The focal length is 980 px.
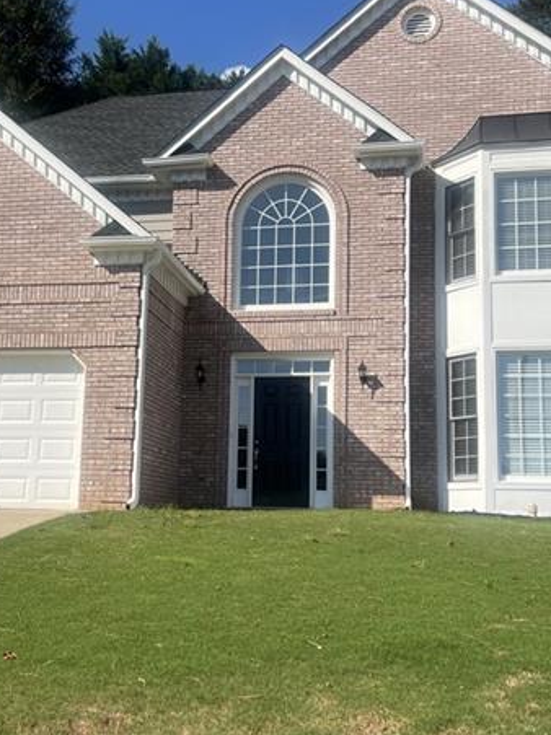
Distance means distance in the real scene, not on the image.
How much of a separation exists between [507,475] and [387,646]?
9.50 meters

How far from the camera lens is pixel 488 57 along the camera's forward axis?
59.3 ft

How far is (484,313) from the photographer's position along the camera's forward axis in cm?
1595

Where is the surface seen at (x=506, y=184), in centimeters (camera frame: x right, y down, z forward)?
(377, -300, 1636)

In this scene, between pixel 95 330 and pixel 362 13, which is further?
pixel 362 13

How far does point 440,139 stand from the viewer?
17.8 meters

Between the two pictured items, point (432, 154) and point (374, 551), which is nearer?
point (374, 551)

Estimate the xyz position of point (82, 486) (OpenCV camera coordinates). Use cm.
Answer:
(-275, 169, 1375)

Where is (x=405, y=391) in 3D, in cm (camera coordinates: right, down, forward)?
(207, 39, 1586)

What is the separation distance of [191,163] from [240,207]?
1144 mm

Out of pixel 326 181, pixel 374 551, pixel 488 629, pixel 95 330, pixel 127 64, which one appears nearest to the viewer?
pixel 488 629

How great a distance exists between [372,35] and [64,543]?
12.4 meters

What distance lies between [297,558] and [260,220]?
8.79 m

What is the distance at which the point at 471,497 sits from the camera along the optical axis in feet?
51.0

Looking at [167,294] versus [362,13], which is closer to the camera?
[167,294]

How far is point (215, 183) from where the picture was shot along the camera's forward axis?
1708 centimetres

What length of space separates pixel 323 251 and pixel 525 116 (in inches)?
161

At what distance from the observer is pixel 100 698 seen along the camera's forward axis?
213 inches

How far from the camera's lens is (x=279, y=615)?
7151 mm

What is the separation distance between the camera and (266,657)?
6136 mm

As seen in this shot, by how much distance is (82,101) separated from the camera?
132ft

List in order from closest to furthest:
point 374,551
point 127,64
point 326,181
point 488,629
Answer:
point 488,629 < point 374,551 < point 326,181 < point 127,64

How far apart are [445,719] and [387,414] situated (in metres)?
10.7
